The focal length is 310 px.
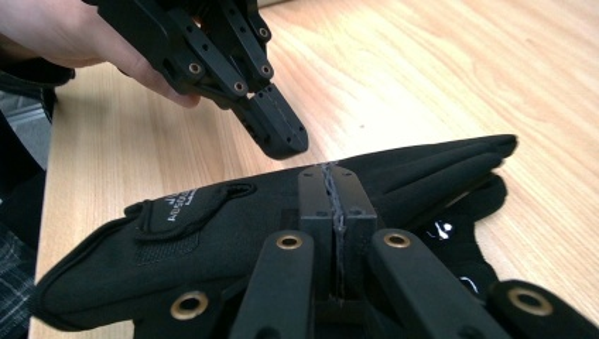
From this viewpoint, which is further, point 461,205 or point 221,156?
point 221,156

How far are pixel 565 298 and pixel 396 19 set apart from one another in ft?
0.864

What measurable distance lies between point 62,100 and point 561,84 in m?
0.415

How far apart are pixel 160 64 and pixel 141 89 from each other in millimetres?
150

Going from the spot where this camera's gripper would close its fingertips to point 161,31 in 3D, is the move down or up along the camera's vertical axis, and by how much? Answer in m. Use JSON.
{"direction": "up", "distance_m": 0.069}

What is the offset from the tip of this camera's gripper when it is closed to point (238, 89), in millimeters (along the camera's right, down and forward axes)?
(-39, -48, 40)

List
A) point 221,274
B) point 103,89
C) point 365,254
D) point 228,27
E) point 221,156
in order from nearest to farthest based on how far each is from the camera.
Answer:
point 365,254, point 221,274, point 228,27, point 221,156, point 103,89

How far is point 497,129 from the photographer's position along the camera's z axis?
21.9 centimetres

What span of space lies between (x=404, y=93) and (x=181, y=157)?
0.180 m

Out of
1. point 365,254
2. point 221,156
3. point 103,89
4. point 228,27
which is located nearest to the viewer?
point 365,254

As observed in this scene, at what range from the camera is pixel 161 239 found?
134 millimetres

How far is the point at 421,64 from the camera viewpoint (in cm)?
26.2

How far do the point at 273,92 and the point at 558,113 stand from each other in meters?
0.212

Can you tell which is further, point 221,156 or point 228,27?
point 221,156

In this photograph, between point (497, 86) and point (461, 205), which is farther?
point (497, 86)

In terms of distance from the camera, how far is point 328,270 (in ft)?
0.248

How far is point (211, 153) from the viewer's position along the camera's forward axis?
0.226m

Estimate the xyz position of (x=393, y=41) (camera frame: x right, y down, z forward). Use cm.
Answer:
(8.8, -11.9, 28.3)

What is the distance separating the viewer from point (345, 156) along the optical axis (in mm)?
216

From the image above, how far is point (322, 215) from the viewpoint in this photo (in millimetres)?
77

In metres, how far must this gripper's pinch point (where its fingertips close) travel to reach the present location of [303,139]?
0.067

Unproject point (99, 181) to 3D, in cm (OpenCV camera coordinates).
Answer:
(-14.2, 0.8, 21.8)

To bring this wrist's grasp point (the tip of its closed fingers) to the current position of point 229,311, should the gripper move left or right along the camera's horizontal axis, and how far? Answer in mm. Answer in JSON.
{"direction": "left", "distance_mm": 22}

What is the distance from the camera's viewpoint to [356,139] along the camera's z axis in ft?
0.731

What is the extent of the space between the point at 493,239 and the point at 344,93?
0.481 feet

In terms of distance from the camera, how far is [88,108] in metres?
0.262

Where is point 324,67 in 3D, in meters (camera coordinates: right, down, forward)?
(0.023, -0.091, 0.270)
